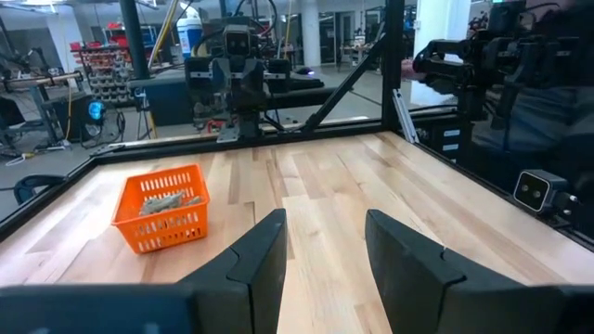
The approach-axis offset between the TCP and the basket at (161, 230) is 9 in.
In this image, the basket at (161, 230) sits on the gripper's left.
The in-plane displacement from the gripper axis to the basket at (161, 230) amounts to 7 in to the left and 6 in down.
